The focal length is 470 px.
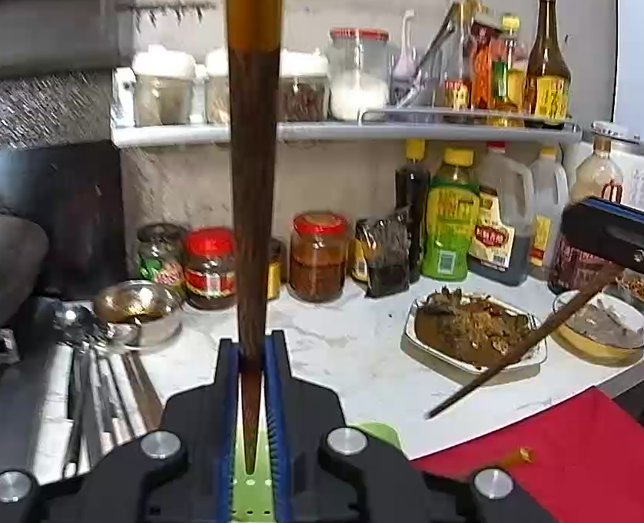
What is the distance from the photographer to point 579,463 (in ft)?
1.441

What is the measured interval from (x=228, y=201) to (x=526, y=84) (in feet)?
1.840

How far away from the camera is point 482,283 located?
86.2 cm

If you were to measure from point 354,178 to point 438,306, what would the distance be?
0.262 metres

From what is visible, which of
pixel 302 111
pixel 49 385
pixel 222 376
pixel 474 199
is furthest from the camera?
pixel 474 199

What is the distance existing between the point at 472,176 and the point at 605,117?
1.655ft

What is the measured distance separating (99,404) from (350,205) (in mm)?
517

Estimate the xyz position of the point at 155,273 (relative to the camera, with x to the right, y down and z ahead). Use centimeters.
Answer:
(-24.4, 2.0, 66.9)

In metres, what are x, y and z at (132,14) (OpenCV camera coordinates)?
(-0.259, -0.352, 0.568)

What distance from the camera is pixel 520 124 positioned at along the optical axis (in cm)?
74.8

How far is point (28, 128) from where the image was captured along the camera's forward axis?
571 millimetres

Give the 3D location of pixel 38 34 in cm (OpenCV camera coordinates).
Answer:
(-37.3, -30.8, 50.1)

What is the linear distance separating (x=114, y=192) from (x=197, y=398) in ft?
2.115

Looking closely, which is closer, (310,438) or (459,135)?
(310,438)

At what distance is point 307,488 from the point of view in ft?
0.242

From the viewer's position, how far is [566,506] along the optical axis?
38.7cm

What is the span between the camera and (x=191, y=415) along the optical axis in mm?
89

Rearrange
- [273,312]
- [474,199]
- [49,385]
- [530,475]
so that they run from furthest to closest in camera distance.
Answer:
[474,199] > [273,312] > [49,385] > [530,475]

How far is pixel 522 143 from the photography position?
2.806 ft

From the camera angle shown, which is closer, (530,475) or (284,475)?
(284,475)

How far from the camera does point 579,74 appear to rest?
90.4 centimetres

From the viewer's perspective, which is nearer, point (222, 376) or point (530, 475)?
point (222, 376)

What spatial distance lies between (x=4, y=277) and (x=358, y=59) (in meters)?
0.580
